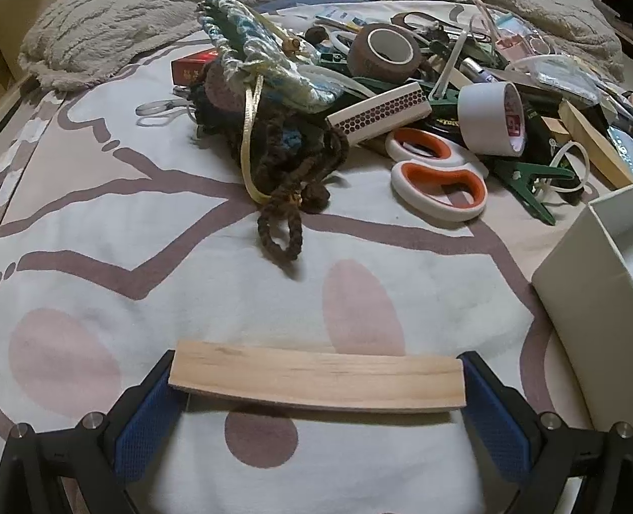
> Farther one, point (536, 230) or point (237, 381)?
point (536, 230)
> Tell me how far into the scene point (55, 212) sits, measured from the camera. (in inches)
approx. 5.1 inches
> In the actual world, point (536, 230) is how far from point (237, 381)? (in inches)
approx. 6.1 inches
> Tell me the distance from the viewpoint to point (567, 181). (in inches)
approx. 5.6 inches
